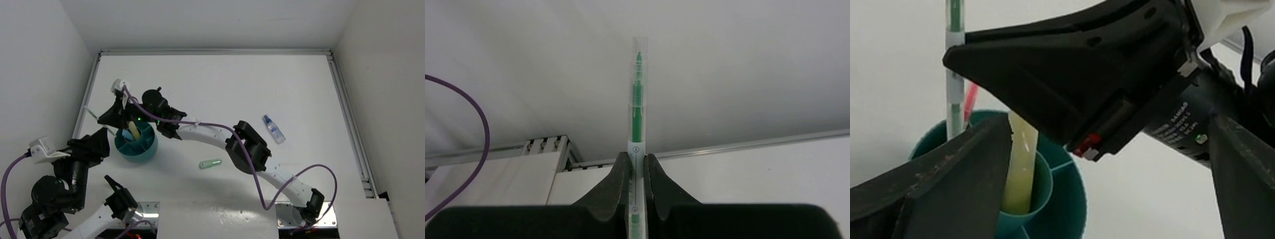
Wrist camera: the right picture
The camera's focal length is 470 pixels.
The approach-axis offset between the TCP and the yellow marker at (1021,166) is 0.090 metres.
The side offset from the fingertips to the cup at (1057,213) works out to 0.057 metres left.
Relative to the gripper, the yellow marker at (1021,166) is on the left.
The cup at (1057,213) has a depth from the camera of 0.413 metres.
